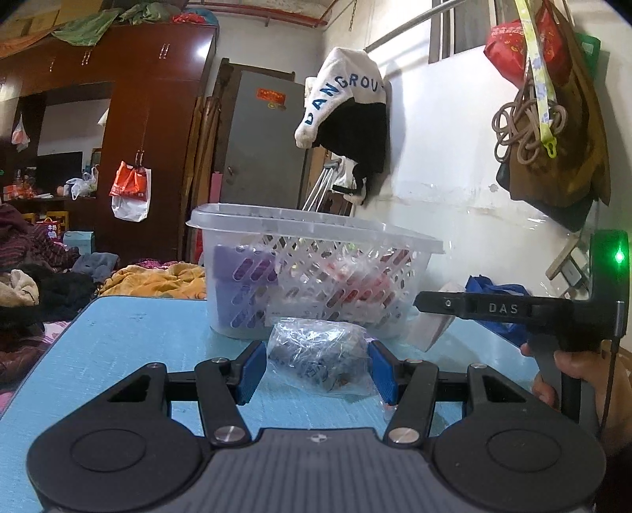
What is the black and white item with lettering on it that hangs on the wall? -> A piece of clothing
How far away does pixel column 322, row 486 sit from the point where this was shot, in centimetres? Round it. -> 5
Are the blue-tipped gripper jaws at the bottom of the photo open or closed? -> Open
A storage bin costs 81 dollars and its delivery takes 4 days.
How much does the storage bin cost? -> The storage bin costs 81 dollars.
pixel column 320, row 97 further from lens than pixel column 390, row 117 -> No.
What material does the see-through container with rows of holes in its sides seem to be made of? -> Plastic
